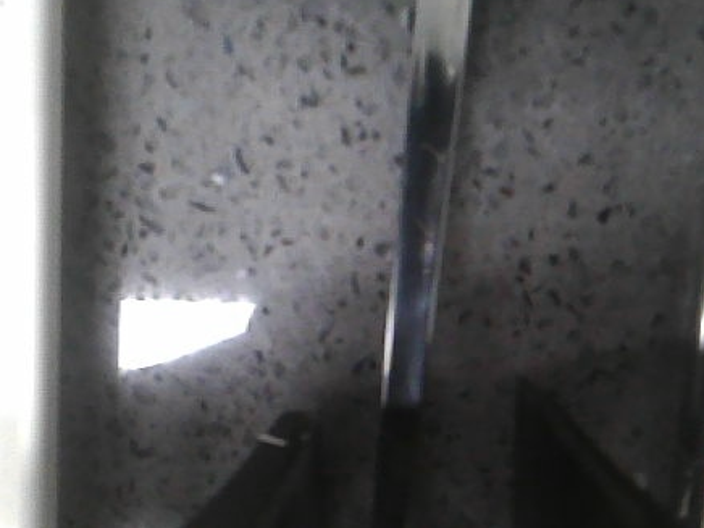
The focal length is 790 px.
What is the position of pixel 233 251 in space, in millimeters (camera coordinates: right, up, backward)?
(-18, 2, -122)

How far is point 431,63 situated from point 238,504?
2.60 inches

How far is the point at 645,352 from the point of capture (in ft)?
0.394

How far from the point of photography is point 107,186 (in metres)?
0.121

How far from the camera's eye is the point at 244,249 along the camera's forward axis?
0.398ft

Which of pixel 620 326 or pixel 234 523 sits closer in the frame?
pixel 234 523

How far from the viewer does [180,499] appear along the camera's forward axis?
128 mm

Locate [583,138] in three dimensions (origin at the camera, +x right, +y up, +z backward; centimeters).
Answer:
(3.4, 1.9, -11.6)

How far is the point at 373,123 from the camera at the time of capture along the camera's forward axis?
0.118 metres

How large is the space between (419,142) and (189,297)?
0.042 m

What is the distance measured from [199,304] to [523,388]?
0.051 m

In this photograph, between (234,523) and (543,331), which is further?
(543,331)

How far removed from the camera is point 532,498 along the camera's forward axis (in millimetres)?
93

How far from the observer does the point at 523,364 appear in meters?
0.122

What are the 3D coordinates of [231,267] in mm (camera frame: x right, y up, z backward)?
(-18, 0, -122)

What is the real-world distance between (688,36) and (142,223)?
85 mm

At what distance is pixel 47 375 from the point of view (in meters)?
0.119

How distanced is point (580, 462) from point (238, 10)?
0.078 m

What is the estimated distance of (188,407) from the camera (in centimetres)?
12.5

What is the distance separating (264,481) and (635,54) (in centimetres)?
7.9

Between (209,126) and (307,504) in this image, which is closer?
(307,504)
